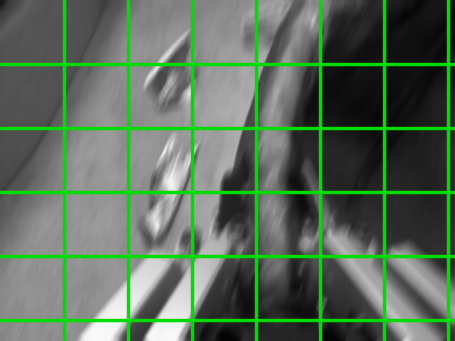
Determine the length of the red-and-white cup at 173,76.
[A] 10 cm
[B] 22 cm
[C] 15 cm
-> C
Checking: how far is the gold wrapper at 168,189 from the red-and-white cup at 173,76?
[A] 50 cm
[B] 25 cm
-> B
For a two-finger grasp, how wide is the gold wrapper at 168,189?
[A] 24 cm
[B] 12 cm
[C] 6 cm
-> C
